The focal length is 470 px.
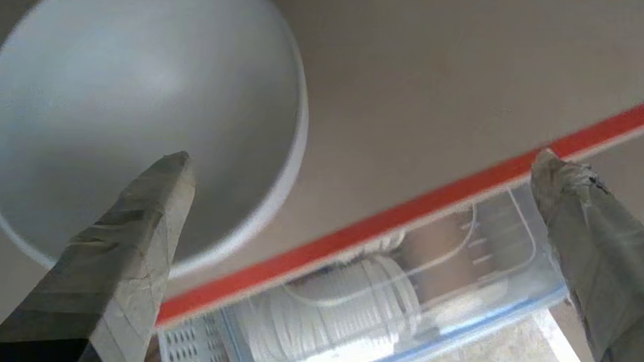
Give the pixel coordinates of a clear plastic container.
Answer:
[371,308]

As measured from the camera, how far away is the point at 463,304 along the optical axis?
14.61 inches

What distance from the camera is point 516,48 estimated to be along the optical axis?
0.210 metres

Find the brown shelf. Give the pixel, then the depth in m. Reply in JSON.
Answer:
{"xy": [480, 41], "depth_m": 0.213}

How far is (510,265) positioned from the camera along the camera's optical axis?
37.7 cm

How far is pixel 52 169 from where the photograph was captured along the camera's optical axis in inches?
6.98

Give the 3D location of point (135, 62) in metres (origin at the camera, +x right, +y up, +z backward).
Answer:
(-0.078, 0.049, -0.196)

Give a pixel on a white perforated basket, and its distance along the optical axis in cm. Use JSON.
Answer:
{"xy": [183, 359], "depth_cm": 46.2}

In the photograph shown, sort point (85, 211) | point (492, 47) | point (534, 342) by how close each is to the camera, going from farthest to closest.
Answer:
point (534, 342)
point (492, 47)
point (85, 211)

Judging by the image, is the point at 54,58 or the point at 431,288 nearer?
the point at 54,58

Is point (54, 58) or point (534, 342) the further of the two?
point (534, 342)

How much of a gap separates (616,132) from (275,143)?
0.145 metres

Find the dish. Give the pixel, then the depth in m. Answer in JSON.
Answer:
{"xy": [139, 98], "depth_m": 0.200}

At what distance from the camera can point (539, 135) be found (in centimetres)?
20.1

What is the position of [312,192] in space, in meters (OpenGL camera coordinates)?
(-0.004, -0.005, -0.210)

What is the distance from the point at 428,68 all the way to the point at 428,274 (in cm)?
23.0

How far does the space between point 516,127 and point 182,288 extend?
16.3 centimetres

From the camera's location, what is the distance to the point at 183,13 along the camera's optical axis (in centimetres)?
18.7

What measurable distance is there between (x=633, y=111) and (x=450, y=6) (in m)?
0.092

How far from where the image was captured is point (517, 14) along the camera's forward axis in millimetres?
213

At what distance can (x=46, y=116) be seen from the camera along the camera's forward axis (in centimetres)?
18.3
